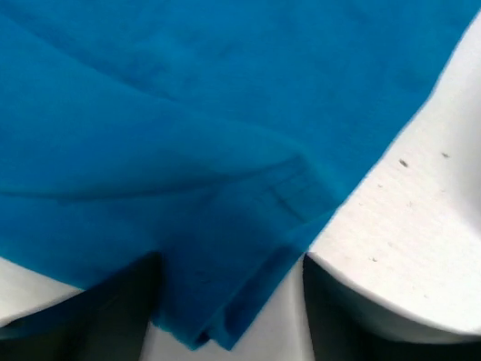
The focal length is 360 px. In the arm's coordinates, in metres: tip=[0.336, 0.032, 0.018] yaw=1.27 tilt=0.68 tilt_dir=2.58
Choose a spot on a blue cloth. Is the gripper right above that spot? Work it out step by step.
Blue cloth: pixel (198, 129)
Spot straight below the gripper: (227, 258)
Error right in the picture ≈ -0.011 m
Error up in the picture ≈ 0.053 m
Picture right, in the arm's axes = (cos(yaw), sin(yaw)) = (cos(1.27), sin(1.27)) = (0.296, 0.955)
Picture up, in the arm's axes = (-sin(yaw), cos(yaw)) = (-0.955, 0.296)
Move = error right × picture right + error up × picture up = -0.011 × (0.296, 0.955) + 0.053 × (-0.955, 0.296) = (-0.054, 0.005) m
New position = tip + move = (0.336, 0.032) + (-0.054, 0.005) = (0.282, 0.037) m
Distance to move = √((-0.054)² + 0.005²) = 0.054 m
Lined up (within 0.02 m)? 0.054 ≥ 0.02, so no
